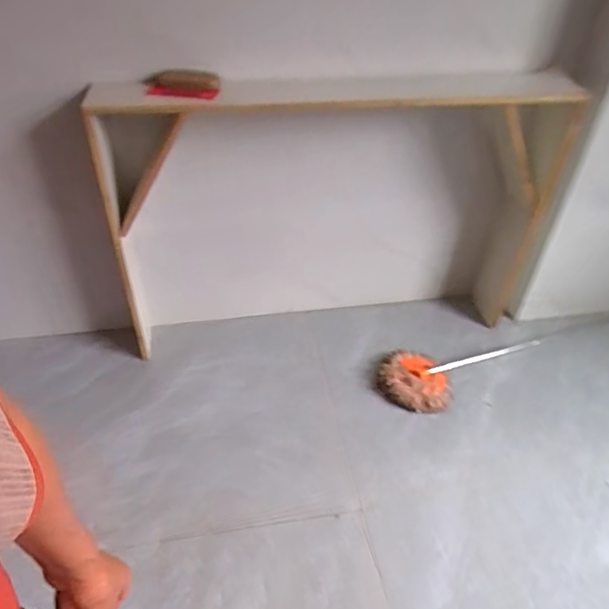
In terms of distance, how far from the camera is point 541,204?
156.0 cm

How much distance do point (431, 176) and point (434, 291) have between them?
18.60 inches

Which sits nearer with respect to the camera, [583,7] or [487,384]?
[583,7]

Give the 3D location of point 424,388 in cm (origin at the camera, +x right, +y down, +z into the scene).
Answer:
(35.9, 25.2, 151.1)

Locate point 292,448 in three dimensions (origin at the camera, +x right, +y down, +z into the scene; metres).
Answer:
(-0.033, 0.405, 1.420)

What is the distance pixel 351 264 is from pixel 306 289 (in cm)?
18.4

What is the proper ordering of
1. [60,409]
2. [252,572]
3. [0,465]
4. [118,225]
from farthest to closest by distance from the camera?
[60,409] > [118,225] > [252,572] > [0,465]

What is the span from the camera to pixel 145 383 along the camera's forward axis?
1532 mm

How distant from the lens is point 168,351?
163.1cm

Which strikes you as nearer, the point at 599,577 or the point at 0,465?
the point at 0,465

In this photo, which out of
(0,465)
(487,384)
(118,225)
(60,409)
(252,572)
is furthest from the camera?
(487,384)

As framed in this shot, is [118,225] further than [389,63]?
No

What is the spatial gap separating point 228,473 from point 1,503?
3.838 ft

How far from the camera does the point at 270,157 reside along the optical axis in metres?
1.381

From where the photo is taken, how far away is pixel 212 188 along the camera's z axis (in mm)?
1408

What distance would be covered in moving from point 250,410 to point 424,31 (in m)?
1.206

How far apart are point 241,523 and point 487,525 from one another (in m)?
0.609

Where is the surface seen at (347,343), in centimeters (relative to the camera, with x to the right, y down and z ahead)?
(14.3, 13.0, 169.5)

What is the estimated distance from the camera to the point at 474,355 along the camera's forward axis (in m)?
1.660

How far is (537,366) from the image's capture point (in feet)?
5.393

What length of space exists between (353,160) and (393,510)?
971mm

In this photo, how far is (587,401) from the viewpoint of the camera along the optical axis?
1.560m

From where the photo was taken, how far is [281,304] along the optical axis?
1.814 meters
